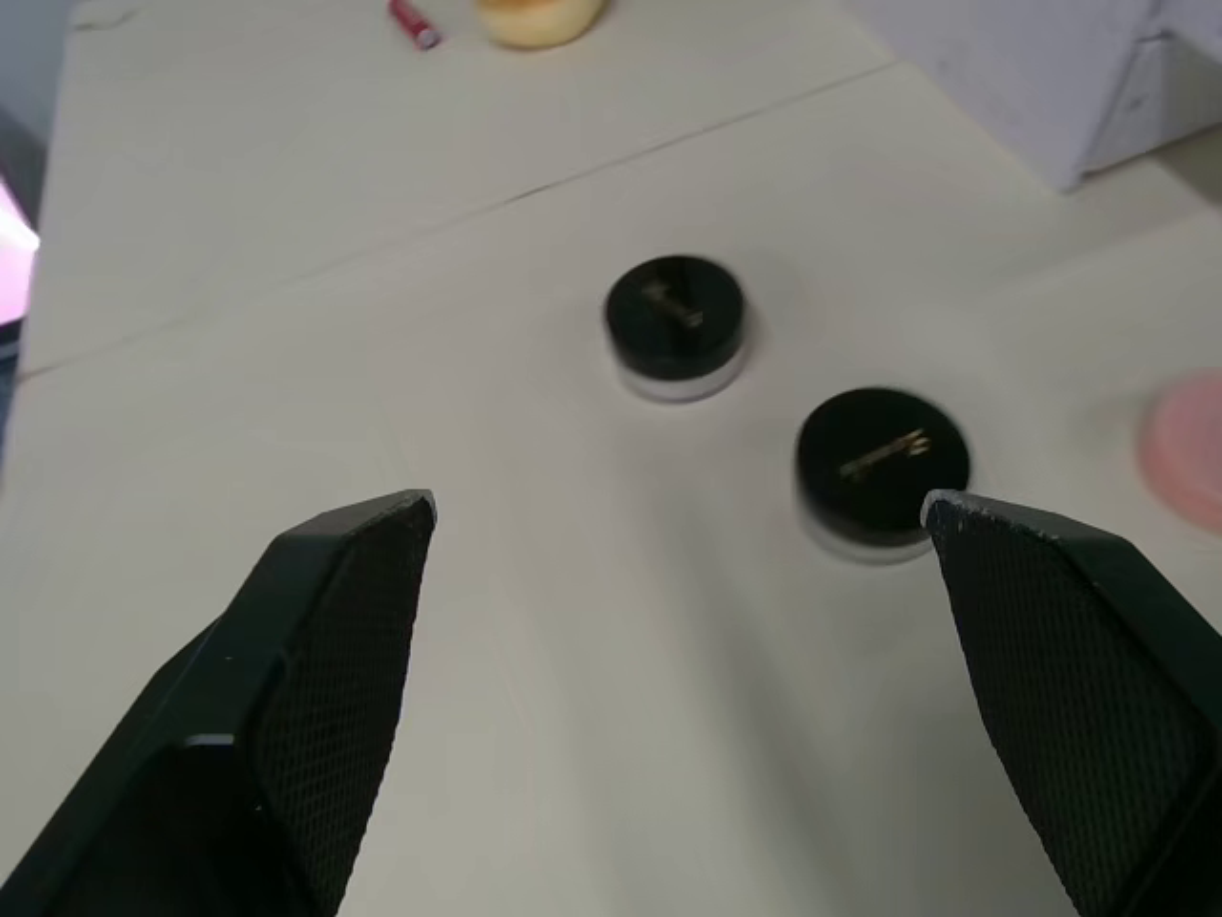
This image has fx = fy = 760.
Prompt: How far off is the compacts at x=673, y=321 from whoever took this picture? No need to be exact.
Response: Depth: 27cm.

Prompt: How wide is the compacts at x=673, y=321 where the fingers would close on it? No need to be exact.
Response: Close to 5cm.

